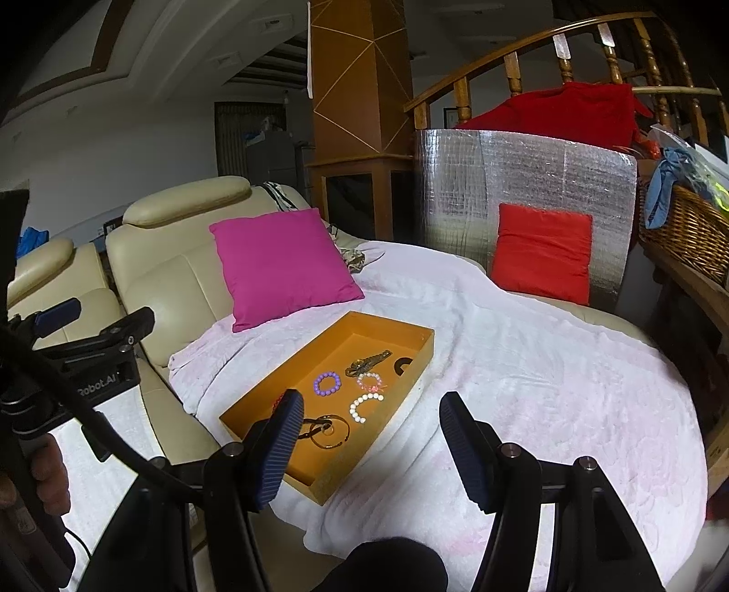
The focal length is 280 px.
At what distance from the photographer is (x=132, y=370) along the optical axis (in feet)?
0.330

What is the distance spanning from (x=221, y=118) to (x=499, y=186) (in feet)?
15.135

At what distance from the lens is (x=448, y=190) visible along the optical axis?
1.149m

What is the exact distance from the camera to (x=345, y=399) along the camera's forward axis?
469mm

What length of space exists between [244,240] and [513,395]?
79.8 centimetres

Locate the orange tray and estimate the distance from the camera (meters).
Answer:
(413, 364), 0.460 meters

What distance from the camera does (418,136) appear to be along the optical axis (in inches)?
42.54

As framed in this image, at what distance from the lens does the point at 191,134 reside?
2933 millimetres

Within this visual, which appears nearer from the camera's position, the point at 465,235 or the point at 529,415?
the point at 529,415

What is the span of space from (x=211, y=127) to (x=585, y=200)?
4890 millimetres

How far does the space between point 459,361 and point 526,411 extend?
6.83 inches

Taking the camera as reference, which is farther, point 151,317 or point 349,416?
point 349,416

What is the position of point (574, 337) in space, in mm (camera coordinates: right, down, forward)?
(512, 41, 562)

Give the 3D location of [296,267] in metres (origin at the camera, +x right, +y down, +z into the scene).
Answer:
(-0.210, -0.154, 0.786)

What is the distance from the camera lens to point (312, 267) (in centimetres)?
80.7

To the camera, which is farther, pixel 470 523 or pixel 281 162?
pixel 281 162

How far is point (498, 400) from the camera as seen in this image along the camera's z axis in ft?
1.409

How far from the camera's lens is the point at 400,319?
70.5 centimetres
